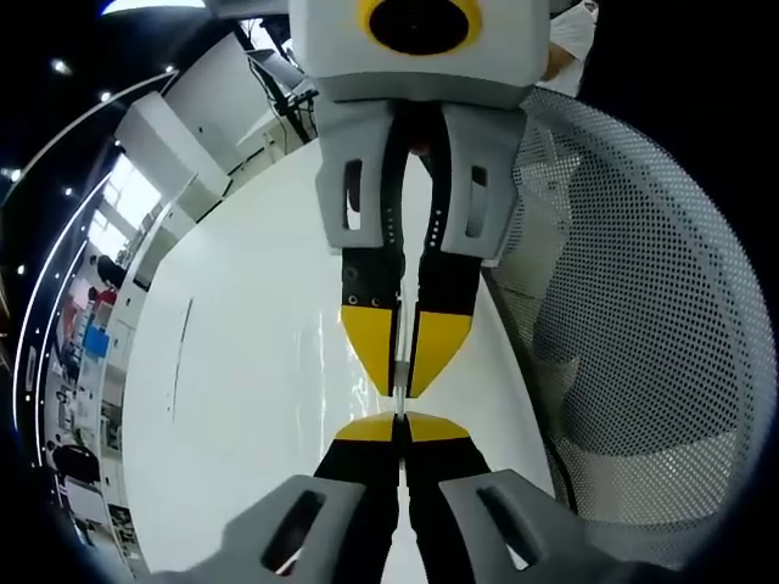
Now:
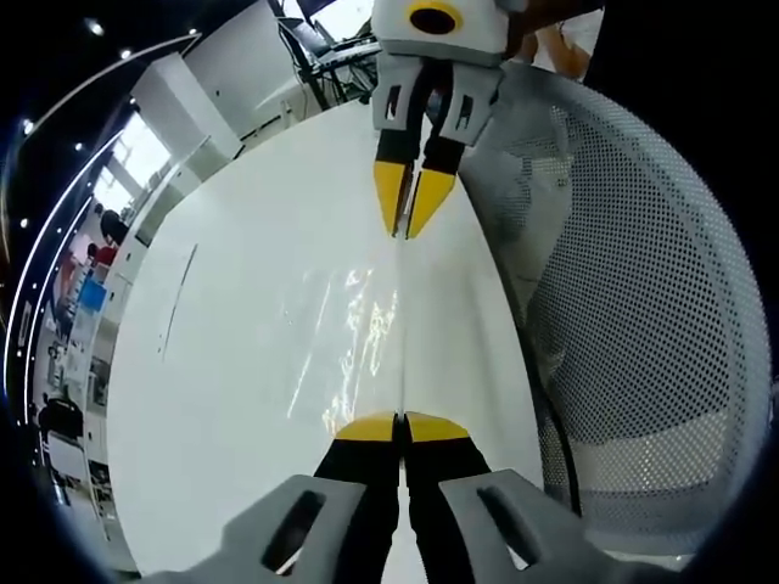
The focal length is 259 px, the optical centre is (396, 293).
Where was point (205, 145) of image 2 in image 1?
[193, 183]
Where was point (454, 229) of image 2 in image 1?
hidden
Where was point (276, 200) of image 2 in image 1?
[265, 249]
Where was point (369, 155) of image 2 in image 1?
hidden
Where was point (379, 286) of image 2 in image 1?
hidden
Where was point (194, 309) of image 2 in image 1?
[197, 369]
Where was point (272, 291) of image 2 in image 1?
[272, 354]
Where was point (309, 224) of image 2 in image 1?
[301, 278]
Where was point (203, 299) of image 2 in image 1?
[205, 360]
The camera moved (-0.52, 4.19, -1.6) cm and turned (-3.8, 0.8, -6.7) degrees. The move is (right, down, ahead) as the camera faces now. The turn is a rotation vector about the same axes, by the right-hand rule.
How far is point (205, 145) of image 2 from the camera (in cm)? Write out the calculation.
Match in image 1: (193, 183)
Lens distortion: too large to triangulate
Estimated depth ≈ 229.0 cm
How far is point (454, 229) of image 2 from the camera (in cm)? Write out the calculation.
Match in image 1: hidden, so can't triangulate
Estimated depth ≈ 27.4 cm
